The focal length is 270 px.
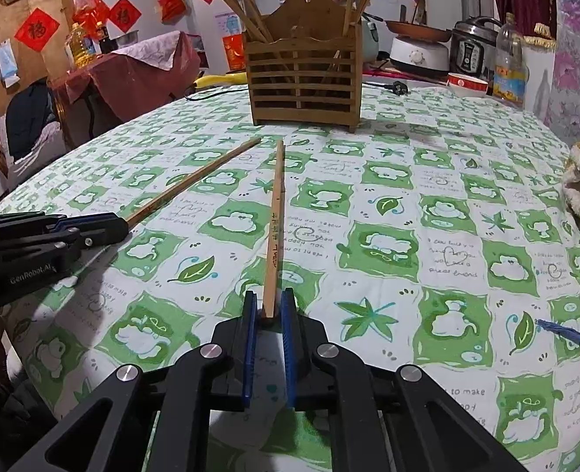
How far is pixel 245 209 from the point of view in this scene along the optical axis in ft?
0.628

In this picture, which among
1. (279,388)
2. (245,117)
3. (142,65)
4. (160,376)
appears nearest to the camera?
(160,376)

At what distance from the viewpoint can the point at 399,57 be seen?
0.726 m

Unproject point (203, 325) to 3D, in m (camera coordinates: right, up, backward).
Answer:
(-0.040, -0.042, -0.117)

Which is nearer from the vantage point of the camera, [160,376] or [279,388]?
[160,376]

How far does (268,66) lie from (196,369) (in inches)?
13.27

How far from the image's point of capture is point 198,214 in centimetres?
19.0

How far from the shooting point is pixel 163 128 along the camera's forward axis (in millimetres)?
386

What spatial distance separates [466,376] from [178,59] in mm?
2165

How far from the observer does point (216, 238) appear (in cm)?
16.9

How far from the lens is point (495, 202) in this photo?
0.588ft

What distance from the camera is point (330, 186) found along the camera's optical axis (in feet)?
0.686

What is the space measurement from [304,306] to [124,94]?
1.768m

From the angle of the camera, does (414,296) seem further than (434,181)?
No

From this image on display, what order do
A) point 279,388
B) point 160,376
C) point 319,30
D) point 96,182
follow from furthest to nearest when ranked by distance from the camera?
point 319,30 > point 96,182 > point 279,388 > point 160,376

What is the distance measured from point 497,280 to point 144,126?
549 mm

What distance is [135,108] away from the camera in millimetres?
1388

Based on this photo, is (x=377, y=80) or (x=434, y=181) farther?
(x=377, y=80)

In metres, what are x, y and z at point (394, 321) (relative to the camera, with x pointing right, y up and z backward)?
(0.049, -0.039, -0.114)

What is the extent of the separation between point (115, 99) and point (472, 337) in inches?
70.91

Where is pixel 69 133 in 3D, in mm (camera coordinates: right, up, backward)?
(-1352, 640, -1160)

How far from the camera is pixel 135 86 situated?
1.301m

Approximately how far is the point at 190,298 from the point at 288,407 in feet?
0.244
